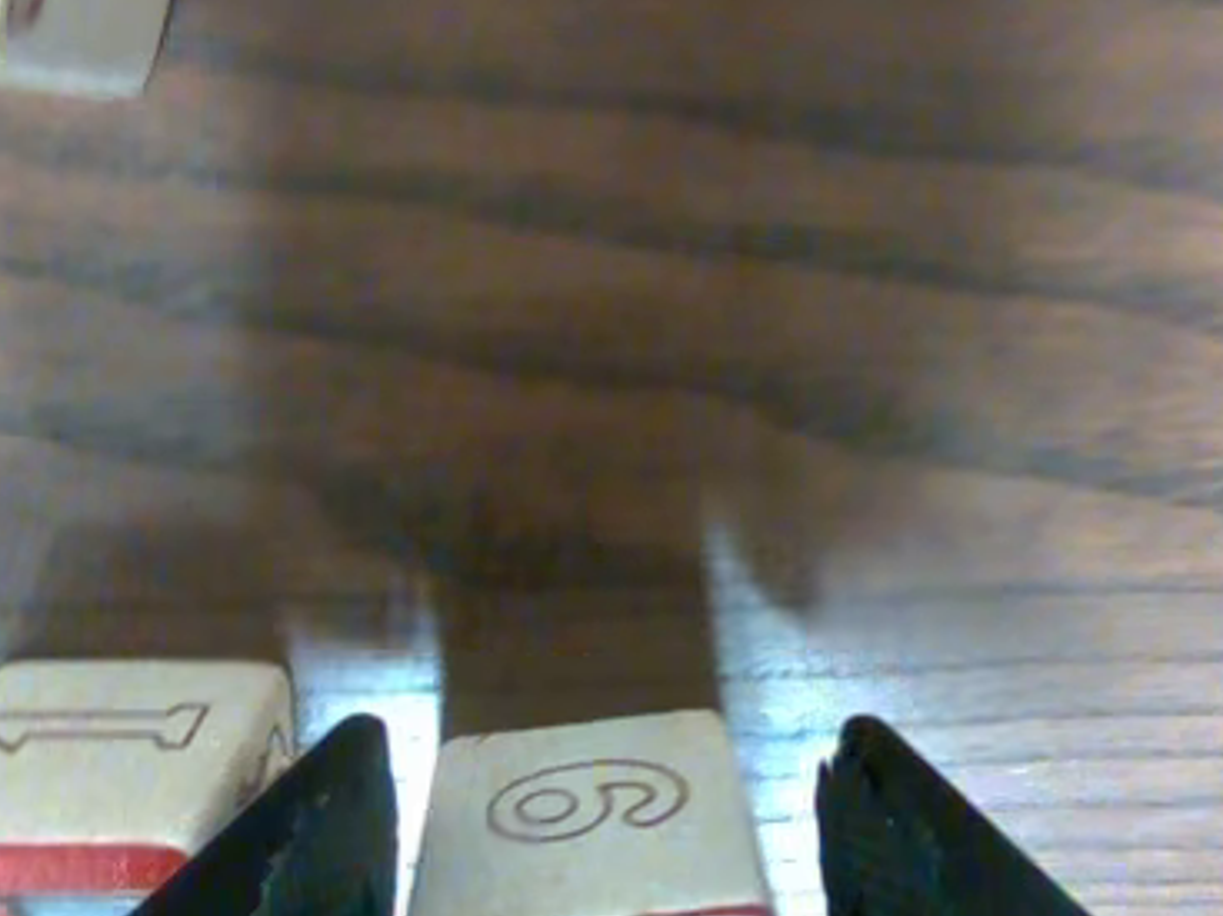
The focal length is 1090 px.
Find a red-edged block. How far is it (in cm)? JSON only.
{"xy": [591, 831], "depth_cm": 9.3}
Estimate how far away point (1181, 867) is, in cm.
12.0
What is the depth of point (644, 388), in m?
0.104
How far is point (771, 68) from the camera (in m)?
0.099
